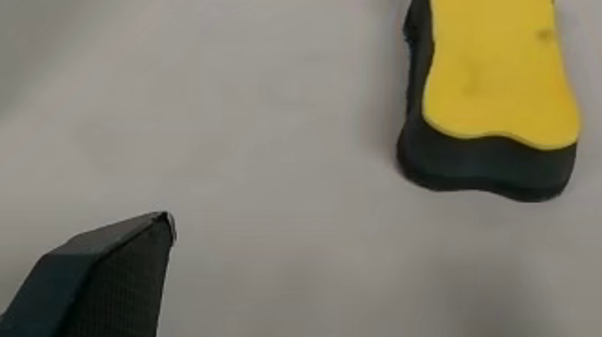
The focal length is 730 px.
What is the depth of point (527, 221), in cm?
16.4
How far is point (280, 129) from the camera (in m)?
0.177
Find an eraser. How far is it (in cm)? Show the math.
Pixel: (492, 76)
Edge pixels: (408, 71), (570, 81)
Size in pixels = sqrt((570 - 408)^2 + (81 - 71)^2) = 162 px
Physical size: about 3.8 cm
Depth = focal length * physical size / size in pixels = 730 * 3.8 / 162 = 17.1 cm
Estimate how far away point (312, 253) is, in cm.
15.4
